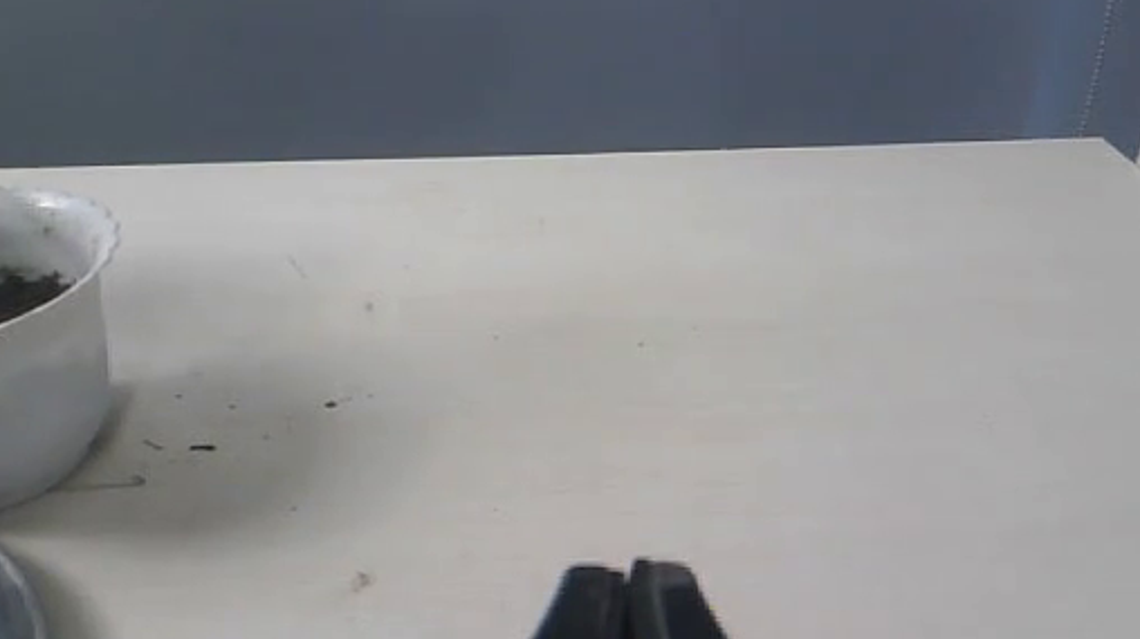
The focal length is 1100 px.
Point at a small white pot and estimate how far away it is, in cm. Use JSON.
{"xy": [16, 395], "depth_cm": 36.7}
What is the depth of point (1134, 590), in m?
0.374
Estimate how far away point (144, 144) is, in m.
0.837
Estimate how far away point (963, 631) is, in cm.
35.8
